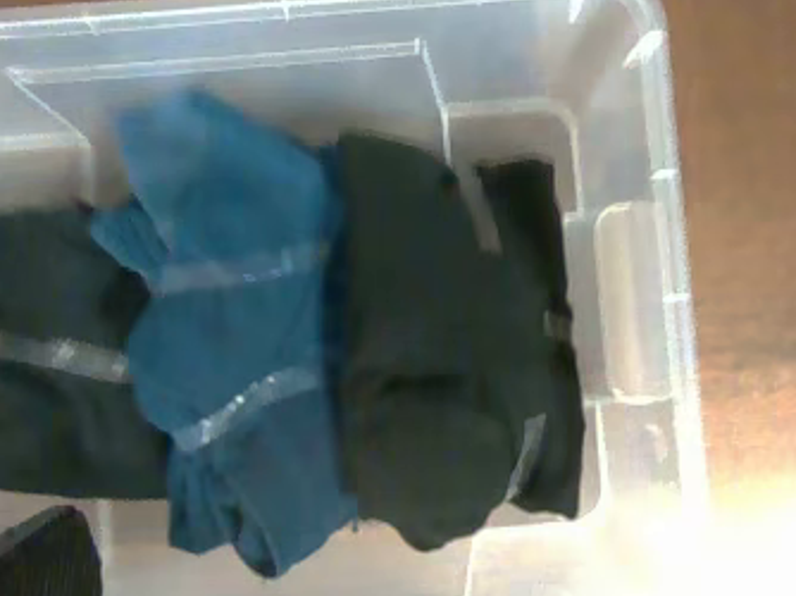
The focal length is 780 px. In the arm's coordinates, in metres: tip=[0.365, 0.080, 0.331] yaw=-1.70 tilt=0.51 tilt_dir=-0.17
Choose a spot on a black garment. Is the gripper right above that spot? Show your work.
Black garment: pixel (458, 385)
Spot straight below the gripper: (453, 390)
Offset right in the picture ≈ 0.002 m
Offset up in the picture ≈ 0.002 m
Picture right, in the arm's axes = (cos(yaw), sin(yaw)) = (cos(-1.70), sin(-1.70)) = (-0.129, -0.992)
Picture up, in the arm's axes = (-sin(yaw), cos(yaw)) = (0.992, -0.129)
Move = offset right × picture right + offset up × picture up = 0.002 × (-0.129, -0.992) + 0.002 × (0.992, -0.129) = (0.002, -0.002) m
New position = tip + move = (0.365, 0.080) + (0.002, -0.002) = (0.367, 0.078) m
Length of the move = √(0.002² + (-0.002)²) = 0.003 m
Lined up (within 0.02 m)? 0.003 < 0.02, so yes
